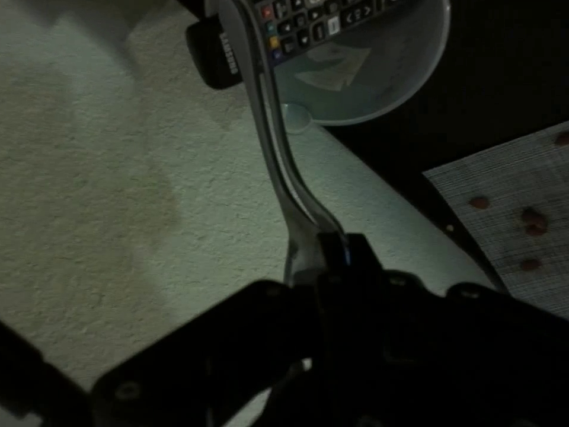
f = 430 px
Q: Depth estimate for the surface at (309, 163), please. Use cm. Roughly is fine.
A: ~42 cm.
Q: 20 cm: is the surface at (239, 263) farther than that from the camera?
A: Yep.
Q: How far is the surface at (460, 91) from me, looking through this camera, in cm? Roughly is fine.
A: ~36 cm.
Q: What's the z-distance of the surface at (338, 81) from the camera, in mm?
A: ~284 mm.
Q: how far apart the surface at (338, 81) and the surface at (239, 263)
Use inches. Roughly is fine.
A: ~6 in.
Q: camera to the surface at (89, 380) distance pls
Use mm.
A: ~255 mm.
